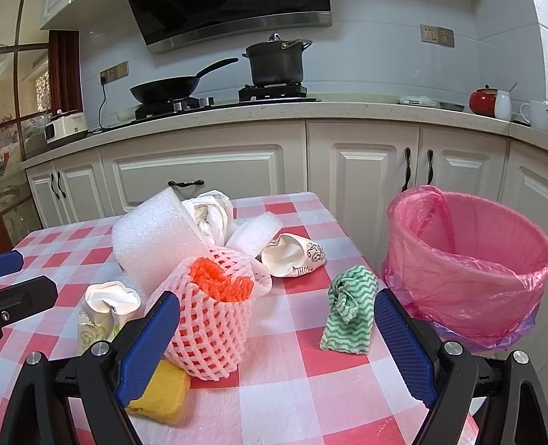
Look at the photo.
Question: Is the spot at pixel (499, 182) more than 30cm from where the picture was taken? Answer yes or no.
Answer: yes

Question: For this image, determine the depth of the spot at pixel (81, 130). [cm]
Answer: Roughly 118.0cm.

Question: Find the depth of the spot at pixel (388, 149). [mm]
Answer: Roughly 611mm from the viewpoint.

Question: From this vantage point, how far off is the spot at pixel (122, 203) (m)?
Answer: Maybe 0.877m.

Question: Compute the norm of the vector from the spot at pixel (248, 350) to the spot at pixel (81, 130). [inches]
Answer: Somewhere around 63.0in.

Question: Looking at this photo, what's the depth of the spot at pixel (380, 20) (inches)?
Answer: It's about 33.8in away.

